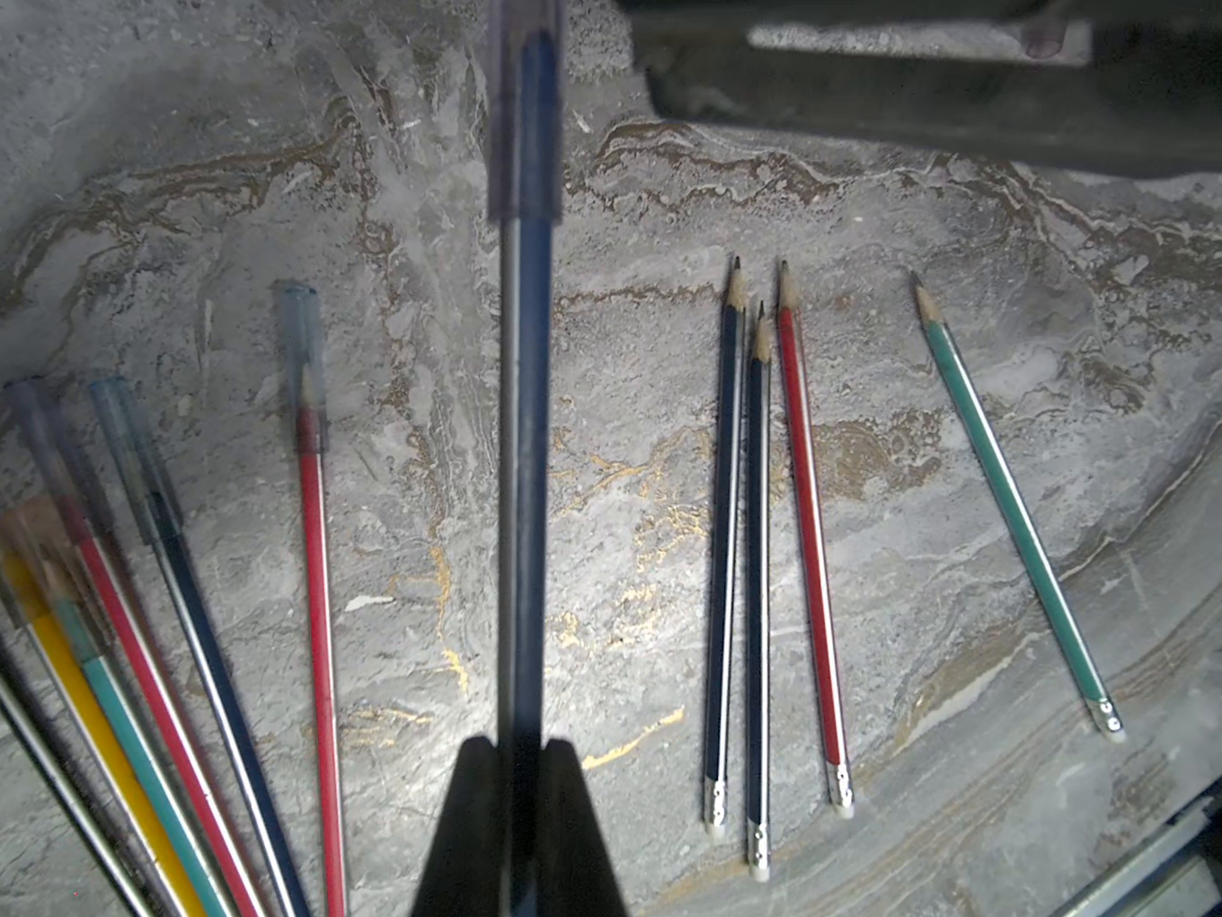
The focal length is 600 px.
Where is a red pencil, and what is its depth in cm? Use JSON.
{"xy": [810, 534], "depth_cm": 20.8}
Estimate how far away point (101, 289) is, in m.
0.18
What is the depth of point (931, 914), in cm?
22.7
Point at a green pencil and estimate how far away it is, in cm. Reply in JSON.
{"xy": [948, 359], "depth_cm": 21.3}
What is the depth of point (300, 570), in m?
0.19
